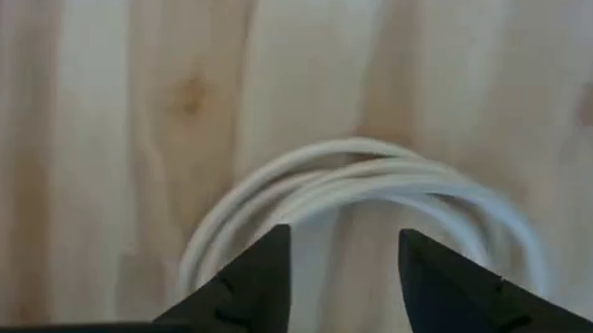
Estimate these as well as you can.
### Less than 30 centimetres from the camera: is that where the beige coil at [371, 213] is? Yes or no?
Yes.

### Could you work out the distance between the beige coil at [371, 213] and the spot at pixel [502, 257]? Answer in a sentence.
It's about 6.4 centimetres.

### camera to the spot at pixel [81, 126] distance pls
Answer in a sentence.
It's 14.9 centimetres away.

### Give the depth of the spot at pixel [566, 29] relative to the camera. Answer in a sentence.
The spot at pixel [566, 29] sits about 15.4 centimetres away.

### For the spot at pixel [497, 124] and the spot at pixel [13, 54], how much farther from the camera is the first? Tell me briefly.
Around 2.3 centimetres deeper.

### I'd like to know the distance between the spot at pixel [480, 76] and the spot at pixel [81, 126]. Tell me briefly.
Straight line: 15.2 centimetres.

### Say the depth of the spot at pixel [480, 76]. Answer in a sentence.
It's about 15.7 centimetres away.

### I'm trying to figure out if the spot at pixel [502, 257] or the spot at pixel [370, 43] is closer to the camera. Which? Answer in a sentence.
I'd say the spot at pixel [370, 43].

